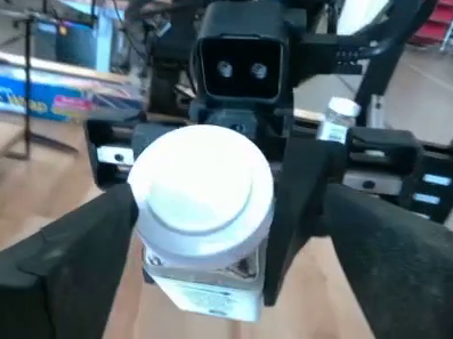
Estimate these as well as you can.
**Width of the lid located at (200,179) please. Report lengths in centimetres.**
Approx. 4 cm

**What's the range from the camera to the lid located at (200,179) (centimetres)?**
Approx. 10 cm

